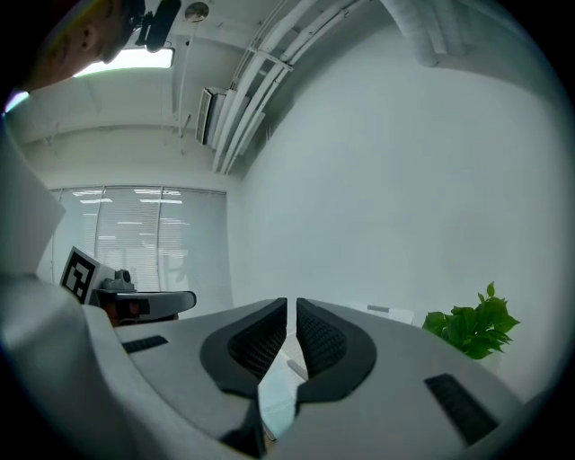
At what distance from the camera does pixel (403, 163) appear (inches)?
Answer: ~18.1 inches.
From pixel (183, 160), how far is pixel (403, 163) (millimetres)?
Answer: ~2898 millimetres.
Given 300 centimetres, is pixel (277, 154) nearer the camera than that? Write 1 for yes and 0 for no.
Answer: 1
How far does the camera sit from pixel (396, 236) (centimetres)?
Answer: ~50.0 centimetres.
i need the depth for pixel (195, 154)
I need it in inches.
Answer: ~78.6 inches.
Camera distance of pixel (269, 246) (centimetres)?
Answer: ~140.6 centimetres.
